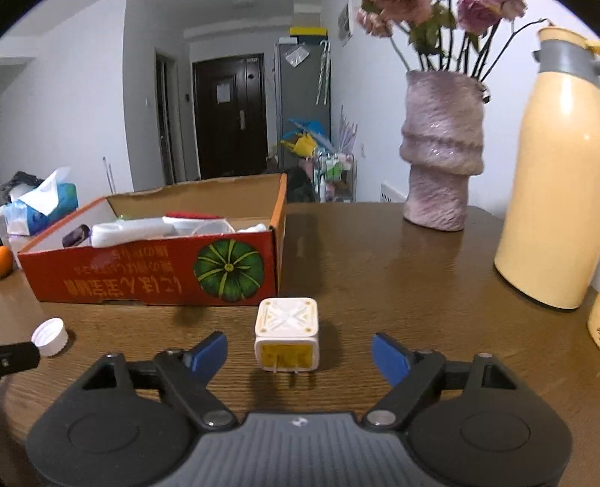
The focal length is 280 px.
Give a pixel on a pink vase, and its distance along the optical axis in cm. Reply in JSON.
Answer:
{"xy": [441, 150], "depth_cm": 31.7}

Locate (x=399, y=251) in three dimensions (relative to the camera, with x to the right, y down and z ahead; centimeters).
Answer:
(11.9, -2.3, 32.5)

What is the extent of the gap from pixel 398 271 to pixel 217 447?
27.0 centimetres

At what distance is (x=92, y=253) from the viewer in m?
0.203

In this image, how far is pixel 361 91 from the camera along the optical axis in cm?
148.1

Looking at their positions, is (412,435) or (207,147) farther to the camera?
(207,147)

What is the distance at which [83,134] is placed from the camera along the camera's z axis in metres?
1.862

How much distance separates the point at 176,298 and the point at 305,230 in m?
0.210

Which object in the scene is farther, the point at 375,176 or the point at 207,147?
the point at 207,147

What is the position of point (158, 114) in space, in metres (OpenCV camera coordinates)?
(-1.751, -1.934, 2.721)

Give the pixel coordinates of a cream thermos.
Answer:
(555, 180)

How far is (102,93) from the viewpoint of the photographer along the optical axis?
67.59 inches

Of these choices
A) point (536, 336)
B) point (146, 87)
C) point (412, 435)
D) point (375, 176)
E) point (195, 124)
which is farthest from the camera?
point (195, 124)

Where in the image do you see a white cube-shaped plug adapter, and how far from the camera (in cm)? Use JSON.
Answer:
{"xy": [288, 335], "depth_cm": 13.9}

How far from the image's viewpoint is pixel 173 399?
6.7 cm

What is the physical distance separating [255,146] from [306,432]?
15.327ft

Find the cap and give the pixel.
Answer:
[50,336]

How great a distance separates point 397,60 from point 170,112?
3370 mm

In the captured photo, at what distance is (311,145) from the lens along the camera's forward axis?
2252 millimetres

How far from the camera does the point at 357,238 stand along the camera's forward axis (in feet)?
1.178

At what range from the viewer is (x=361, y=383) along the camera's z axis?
0.166 metres
